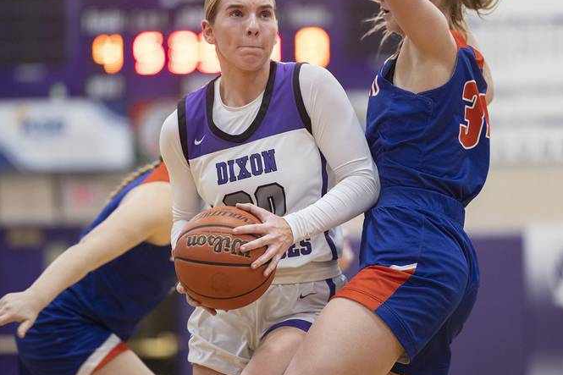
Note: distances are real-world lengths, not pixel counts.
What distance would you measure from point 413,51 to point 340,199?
18.9 inches

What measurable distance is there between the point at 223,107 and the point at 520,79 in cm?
887

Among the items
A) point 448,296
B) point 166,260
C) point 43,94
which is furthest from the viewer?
point 43,94

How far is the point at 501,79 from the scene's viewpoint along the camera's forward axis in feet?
47.1

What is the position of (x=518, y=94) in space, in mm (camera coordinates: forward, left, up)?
(14367, -1783, 700)

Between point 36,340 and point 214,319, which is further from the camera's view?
point 36,340

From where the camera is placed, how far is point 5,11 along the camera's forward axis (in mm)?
14057

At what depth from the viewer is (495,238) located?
12.5 m

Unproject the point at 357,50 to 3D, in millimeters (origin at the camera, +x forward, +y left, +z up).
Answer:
(13060, -521, 938)

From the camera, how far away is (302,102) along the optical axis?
559 cm

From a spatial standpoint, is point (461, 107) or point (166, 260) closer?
point (461, 107)

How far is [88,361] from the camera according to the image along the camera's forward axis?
7203 millimetres

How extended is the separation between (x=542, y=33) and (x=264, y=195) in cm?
909

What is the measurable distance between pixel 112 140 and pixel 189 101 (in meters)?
8.05

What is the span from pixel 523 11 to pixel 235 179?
9.08 metres

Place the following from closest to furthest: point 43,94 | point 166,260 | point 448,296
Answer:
point 448,296 → point 166,260 → point 43,94

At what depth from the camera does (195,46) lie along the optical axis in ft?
43.9

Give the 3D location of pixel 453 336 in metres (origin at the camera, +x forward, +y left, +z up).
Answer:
(5.65, -0.51, -0.44)

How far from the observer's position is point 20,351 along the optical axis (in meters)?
7.37

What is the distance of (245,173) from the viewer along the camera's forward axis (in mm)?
5613

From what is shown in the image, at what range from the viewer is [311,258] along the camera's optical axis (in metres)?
5.65

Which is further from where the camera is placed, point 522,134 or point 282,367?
point 522,134

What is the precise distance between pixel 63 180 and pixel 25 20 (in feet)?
5.68
